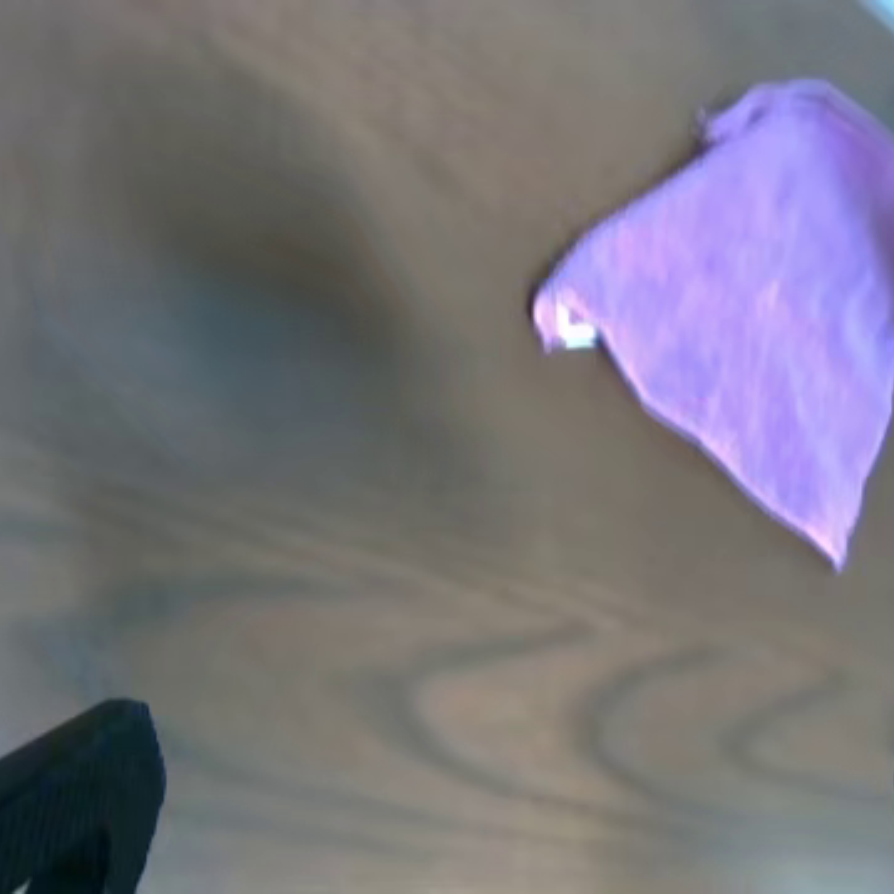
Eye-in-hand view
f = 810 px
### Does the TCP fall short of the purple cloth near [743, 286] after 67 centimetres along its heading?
nope

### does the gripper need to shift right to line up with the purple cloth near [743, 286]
yep

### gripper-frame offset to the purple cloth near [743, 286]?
13.1 centimetres right, 4.8 centimetres down, 38.8 centimetres forward

